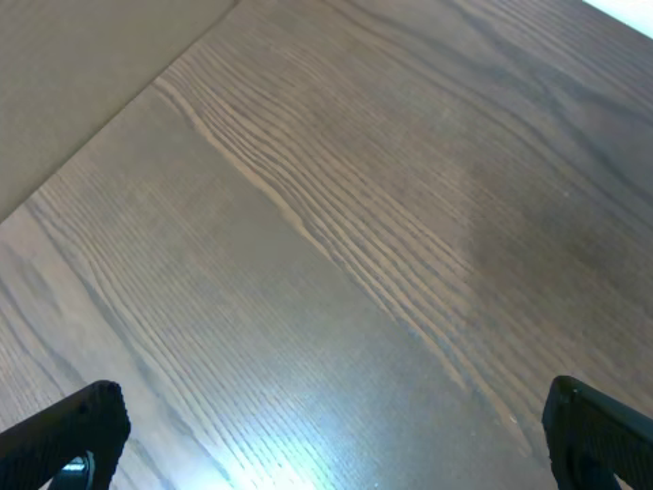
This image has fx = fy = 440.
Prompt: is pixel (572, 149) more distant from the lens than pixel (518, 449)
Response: yes

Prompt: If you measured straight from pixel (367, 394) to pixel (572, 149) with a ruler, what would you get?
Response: 28.0 centimetres

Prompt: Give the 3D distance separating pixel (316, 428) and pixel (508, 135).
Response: 31.0 centimetres

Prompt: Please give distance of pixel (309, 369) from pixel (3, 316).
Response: 32.6 centimetres

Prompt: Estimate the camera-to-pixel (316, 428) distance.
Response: 36.5 centimetres

